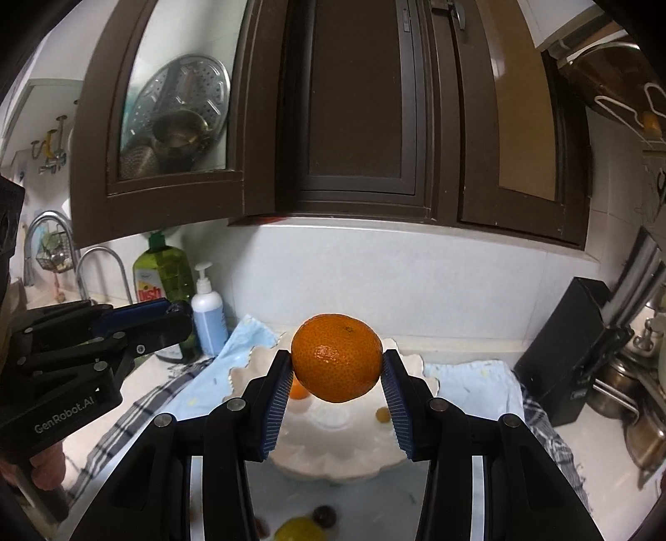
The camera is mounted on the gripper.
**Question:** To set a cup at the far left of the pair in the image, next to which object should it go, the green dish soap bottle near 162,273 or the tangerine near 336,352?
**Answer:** The green dish soap bottle.

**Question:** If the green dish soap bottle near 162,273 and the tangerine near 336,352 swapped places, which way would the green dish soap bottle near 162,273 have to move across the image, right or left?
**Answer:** Right.

